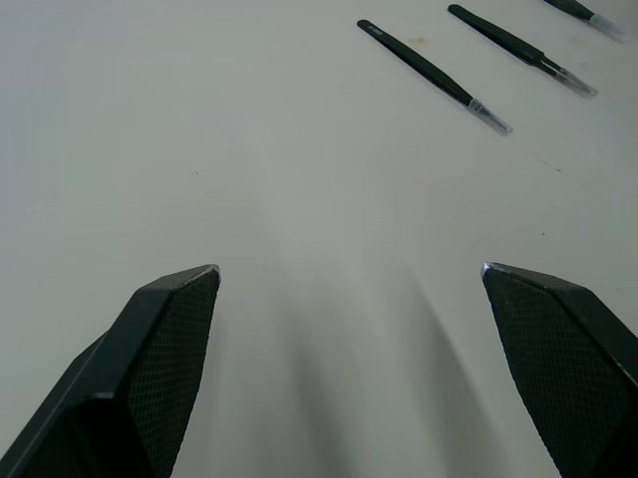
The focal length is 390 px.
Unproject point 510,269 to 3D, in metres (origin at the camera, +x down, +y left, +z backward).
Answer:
(0.008, -0.046, -0.093)

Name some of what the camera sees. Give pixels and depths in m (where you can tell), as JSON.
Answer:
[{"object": "smooth matt desk", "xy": [248, 198]}, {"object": "tweezers", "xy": [434, 75], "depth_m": 0.208}]

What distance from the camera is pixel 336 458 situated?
114mm

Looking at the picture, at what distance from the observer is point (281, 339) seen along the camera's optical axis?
0.439 ft

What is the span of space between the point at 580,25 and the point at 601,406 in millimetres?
264

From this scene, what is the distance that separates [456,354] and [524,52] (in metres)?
0.181

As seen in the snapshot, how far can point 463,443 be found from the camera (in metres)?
0.115

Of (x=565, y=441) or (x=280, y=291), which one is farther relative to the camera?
(x=280, y=291)

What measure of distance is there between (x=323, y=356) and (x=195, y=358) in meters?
0.056

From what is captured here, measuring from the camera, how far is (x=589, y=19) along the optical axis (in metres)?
0.238

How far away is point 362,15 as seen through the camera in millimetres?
253

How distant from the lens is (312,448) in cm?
11.5

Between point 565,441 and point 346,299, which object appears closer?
point 565,441

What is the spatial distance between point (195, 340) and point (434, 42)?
22.6cm

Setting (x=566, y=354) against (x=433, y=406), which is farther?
(x=433, y=406)

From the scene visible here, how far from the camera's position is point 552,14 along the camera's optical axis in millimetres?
246

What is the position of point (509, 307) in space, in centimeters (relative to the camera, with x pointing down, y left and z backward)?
(1.6, -4.4, -8.9)

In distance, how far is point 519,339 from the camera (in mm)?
85
